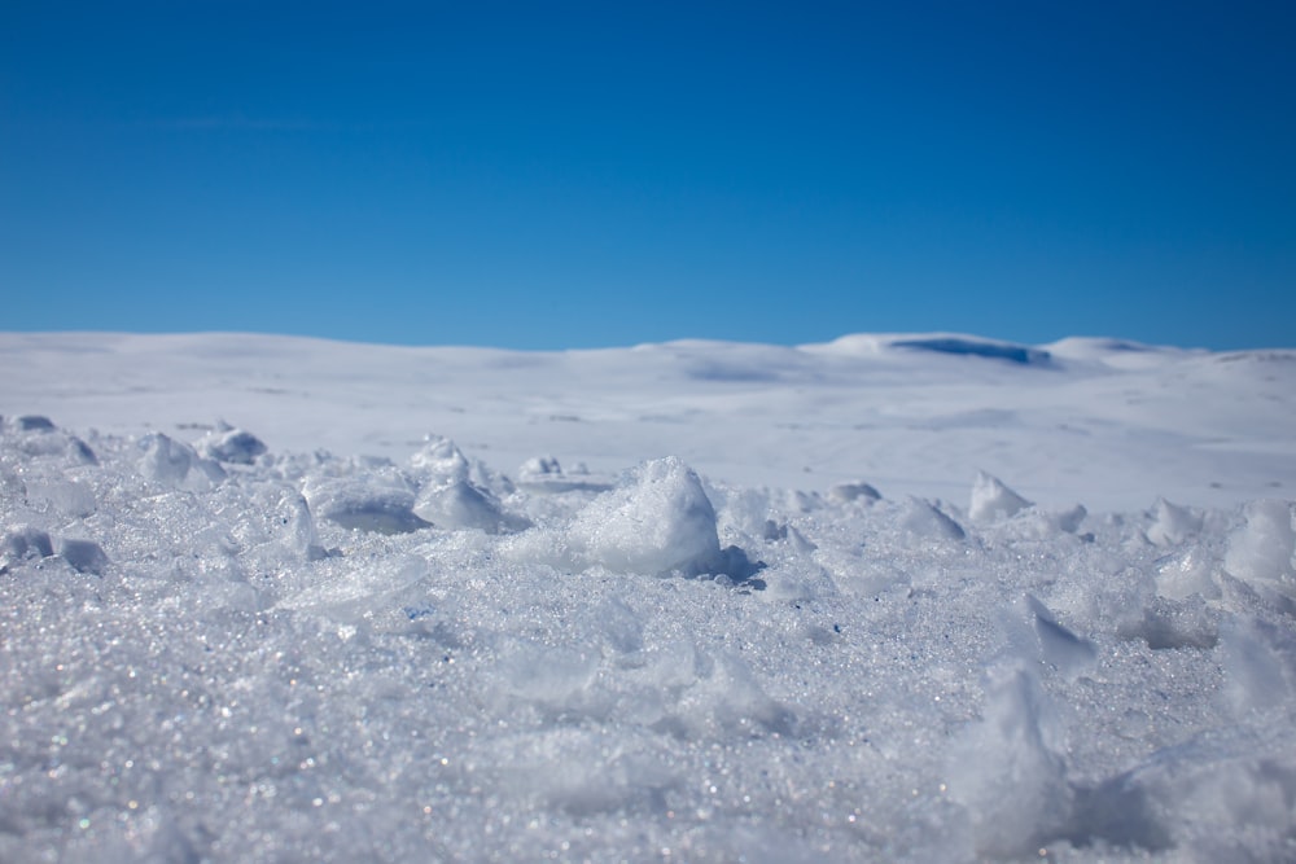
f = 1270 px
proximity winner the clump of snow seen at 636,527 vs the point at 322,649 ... the point at 322,649
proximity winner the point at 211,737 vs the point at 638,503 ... the point at 211,737
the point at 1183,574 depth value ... 62 cm
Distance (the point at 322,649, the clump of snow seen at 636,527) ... 19 cm
